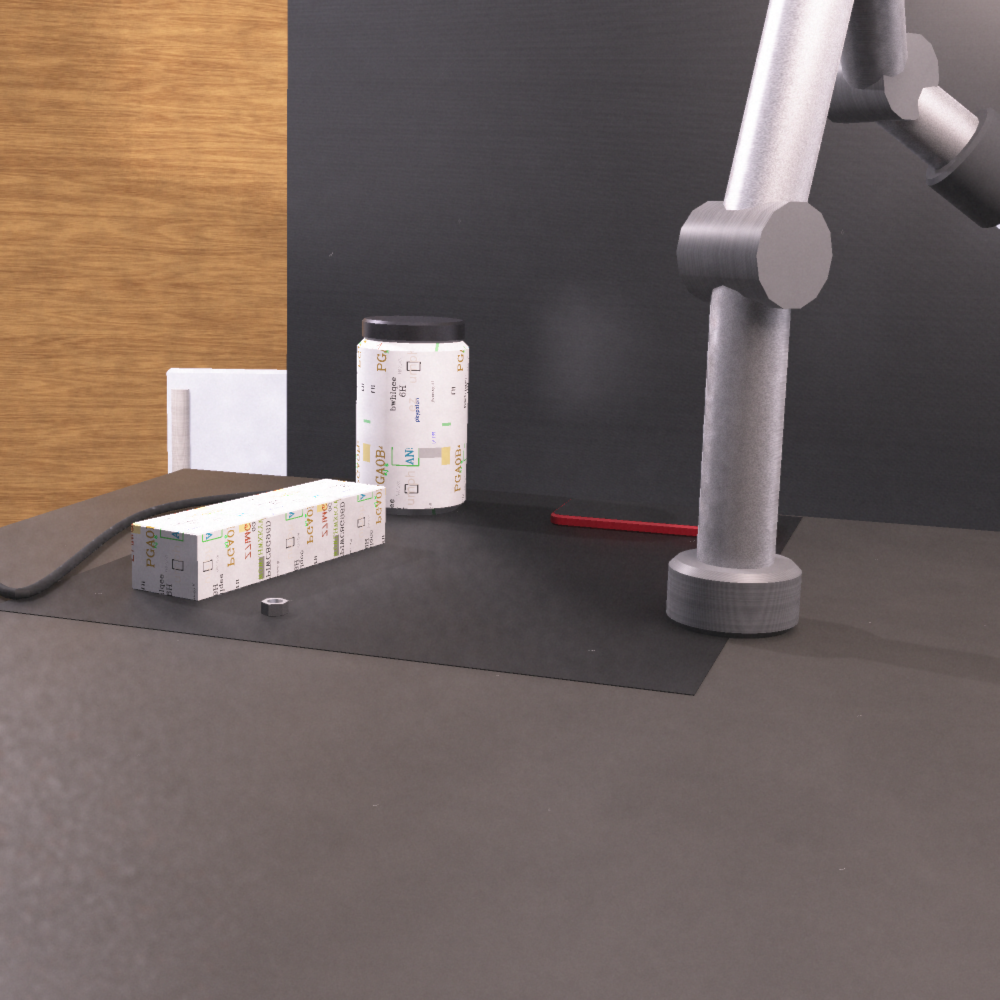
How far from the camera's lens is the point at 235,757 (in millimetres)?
586

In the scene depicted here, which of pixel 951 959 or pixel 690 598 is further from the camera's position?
pixel 690 598

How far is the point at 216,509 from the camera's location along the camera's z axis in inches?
34.57

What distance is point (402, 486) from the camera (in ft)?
3.489

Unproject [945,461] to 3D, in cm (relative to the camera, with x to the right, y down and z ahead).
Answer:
(39.7, -3.4, 131.5)

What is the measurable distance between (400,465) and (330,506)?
0.494 feet

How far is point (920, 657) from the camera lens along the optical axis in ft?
2.468

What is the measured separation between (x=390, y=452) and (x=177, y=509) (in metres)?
0.160

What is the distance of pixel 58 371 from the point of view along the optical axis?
13.067 feet

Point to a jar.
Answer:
(413, 412)

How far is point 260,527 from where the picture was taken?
0.858 meters

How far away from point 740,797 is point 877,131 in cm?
87.5

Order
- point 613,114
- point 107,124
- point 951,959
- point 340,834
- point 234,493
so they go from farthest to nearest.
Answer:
point 107,124
point 613,114
point 234,493
point 340,834
point 951,959

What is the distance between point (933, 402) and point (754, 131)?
62.0 centimetres

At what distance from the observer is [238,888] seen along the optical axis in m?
0.472

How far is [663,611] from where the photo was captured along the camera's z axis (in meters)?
0.825

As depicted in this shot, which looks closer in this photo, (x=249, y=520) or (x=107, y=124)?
(x=249, y=520)

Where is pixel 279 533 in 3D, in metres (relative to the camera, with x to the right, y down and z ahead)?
(-0.131, 0.020, 0.874)

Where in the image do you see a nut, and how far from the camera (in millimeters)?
(274, 607), 791 millimeters
